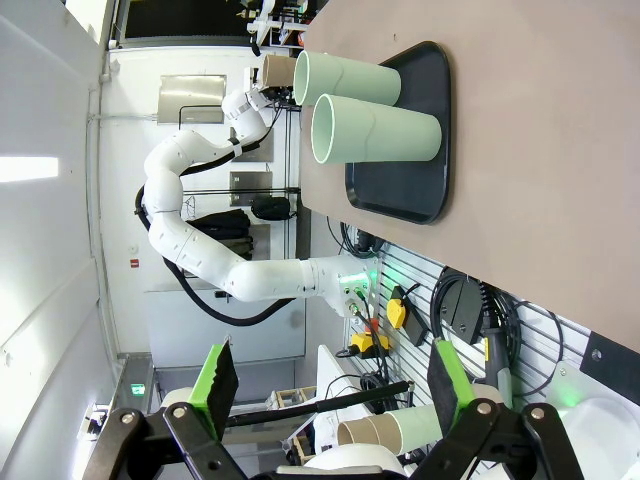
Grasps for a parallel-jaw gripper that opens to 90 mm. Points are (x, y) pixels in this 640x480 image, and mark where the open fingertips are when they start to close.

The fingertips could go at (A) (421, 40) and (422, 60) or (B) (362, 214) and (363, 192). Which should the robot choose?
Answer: A

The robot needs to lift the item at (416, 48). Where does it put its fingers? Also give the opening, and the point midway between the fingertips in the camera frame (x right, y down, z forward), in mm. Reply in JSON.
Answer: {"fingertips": [[438, 191], [453, 219]], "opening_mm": 48, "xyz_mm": [164, -58, 455]}

